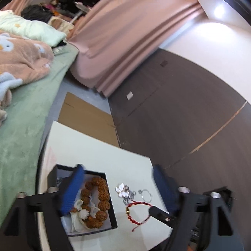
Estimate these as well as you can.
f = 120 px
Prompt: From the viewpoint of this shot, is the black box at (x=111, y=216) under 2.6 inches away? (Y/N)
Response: N

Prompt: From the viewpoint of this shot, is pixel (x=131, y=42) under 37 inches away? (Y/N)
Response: N

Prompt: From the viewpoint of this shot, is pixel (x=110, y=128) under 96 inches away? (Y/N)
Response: Y

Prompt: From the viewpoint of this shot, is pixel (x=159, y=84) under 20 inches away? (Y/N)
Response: N

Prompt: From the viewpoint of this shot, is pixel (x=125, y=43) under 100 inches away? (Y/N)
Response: Y

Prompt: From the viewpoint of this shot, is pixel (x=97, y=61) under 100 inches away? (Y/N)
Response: Y

